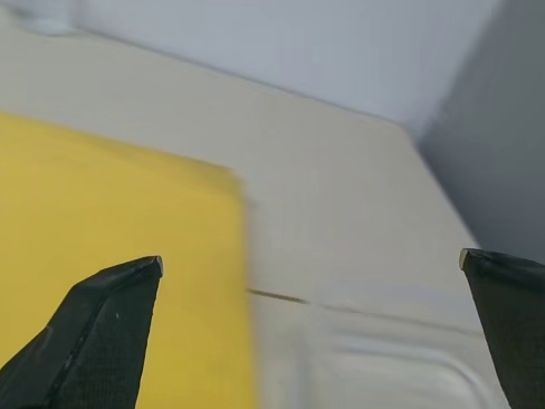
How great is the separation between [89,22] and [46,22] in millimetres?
57

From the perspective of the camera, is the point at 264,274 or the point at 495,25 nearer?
the point at 264,274

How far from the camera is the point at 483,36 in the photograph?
1.894 ft

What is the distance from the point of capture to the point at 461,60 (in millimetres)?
599

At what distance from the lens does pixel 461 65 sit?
60.1cm

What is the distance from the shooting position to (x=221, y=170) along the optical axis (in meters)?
0.386

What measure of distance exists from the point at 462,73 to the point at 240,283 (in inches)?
19.17

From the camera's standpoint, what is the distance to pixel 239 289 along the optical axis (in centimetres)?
27.4

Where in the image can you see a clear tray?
[400, 401]

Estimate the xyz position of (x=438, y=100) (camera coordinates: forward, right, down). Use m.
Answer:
(0.630, 0.239, -0.150)

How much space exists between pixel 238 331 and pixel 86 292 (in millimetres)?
183

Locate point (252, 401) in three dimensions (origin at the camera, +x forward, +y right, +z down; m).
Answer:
(0.218, -0.010, 0.101)

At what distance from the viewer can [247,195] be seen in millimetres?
374

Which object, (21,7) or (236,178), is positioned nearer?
(236,178)

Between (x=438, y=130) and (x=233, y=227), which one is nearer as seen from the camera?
(x=233, y=227)

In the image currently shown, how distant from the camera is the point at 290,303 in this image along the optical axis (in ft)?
0.948

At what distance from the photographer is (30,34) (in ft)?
1.609
